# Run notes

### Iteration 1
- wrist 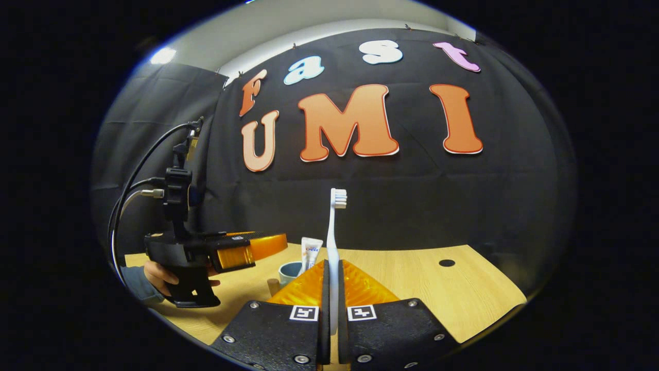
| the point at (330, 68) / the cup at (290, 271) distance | 0.831 metres |

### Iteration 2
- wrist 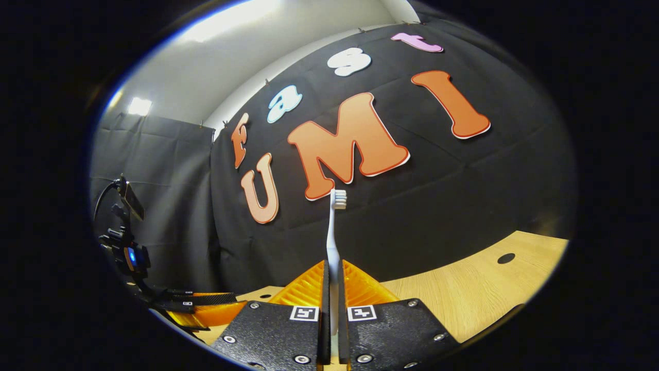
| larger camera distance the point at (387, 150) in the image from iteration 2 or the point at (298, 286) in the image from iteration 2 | the point at (387, 150) in the image from iteration 2 |
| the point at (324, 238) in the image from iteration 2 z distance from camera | 0.555 metres |
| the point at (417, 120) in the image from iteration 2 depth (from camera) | 0.388 metres |
